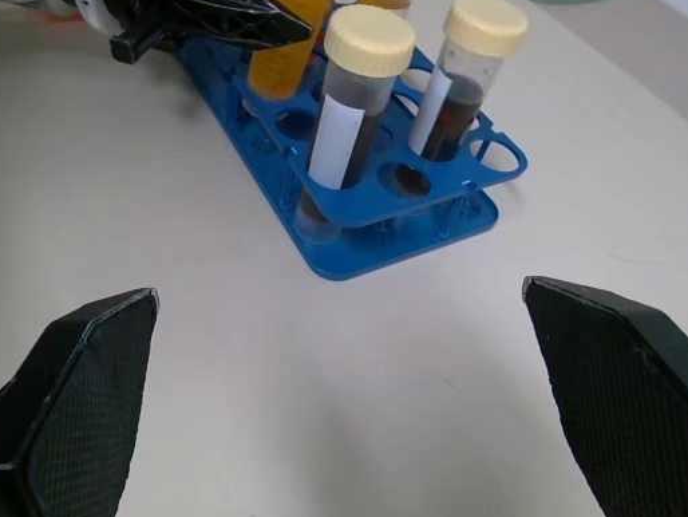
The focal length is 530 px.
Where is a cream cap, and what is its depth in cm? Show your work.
Position in the image: (368, 39)
Opposite edges: (326, 30), (412, 52)
Apparent size = sqrt((412 - 326)**2 + (52 - 30)**2) = 89 px
True size ~ 3.4 cm
Depth = focal length * true size / apparent size = 530 * 3.4 / 89 = 20.2 cm
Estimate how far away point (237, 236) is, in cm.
28.2
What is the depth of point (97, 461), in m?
0.07
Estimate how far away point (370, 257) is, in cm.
28.2
